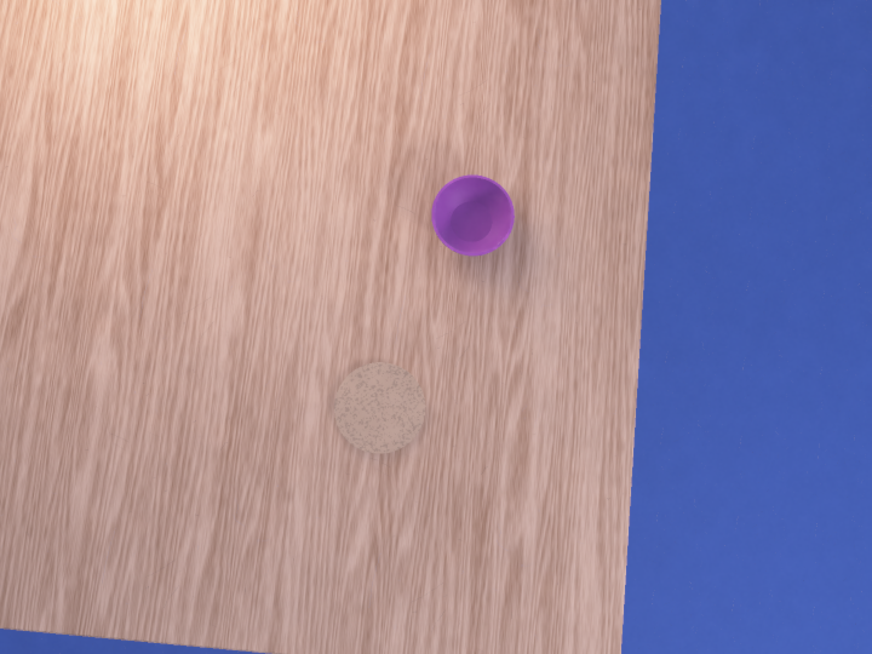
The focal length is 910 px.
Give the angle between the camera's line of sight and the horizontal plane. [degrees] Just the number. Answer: 82
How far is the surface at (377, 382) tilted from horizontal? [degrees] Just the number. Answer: 0
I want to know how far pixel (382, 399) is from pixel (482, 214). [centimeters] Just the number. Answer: 24
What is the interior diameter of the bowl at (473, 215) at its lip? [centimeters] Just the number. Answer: 9
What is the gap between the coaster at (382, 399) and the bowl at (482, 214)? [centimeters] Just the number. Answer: 14
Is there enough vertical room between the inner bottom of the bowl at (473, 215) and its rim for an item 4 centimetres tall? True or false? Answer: False
